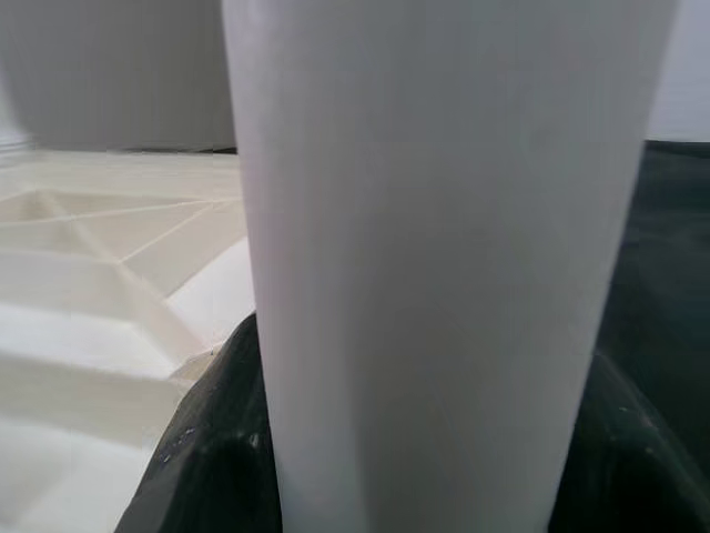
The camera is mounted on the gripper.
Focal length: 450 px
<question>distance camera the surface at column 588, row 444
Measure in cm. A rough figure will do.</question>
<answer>around 6 centimetres</answer>
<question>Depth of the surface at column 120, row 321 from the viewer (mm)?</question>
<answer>around 200 millimetres</answer>
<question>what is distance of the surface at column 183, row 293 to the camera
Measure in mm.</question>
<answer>around 223 millimetres</answer>
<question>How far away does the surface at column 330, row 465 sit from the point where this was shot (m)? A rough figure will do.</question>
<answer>around 0.06 metres</answer>
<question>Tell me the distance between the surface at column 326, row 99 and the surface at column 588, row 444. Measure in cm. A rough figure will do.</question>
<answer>around 5 centimetres</answer>
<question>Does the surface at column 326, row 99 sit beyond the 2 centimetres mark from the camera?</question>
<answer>yes</answer>
